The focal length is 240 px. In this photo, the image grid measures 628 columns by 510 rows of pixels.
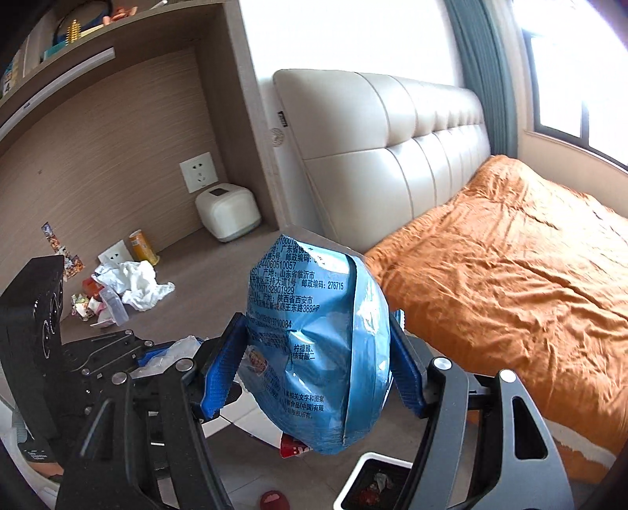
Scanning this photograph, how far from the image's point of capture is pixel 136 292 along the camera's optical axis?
14.88 inches

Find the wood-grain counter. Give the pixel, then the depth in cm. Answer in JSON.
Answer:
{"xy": [188, 282], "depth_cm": 40.6}

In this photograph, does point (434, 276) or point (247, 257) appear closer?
point (247, 257)

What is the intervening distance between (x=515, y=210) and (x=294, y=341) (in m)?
1.29

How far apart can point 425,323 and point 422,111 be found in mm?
780

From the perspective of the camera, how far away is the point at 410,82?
0.74 meters

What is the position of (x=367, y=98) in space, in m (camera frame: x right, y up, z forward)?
(0.163, 0.475, 0.591)

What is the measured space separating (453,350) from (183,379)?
25.01 inches

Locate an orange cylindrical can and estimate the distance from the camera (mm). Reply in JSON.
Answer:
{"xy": [143, 247], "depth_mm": 468}

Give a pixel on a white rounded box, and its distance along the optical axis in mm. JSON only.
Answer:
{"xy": [227, 212], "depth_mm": 466}

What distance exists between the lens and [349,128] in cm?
58.5

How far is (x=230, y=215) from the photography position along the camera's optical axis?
472 mm

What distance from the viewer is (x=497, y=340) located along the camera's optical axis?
451mm

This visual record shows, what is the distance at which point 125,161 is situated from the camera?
407 millimetres

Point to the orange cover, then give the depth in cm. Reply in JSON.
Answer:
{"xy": [510, 266], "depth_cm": 60.7}

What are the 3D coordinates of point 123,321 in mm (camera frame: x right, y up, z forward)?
(-356, -119, 335)

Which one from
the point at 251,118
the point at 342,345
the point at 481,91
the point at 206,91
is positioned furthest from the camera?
the point at 481,91

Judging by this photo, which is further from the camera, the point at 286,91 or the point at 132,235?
the point at 286,91

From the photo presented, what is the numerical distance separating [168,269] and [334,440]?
1.677 ft

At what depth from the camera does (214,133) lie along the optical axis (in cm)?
52.5

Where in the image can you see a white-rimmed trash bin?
(373, 485)

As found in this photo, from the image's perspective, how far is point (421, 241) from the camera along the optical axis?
779mm
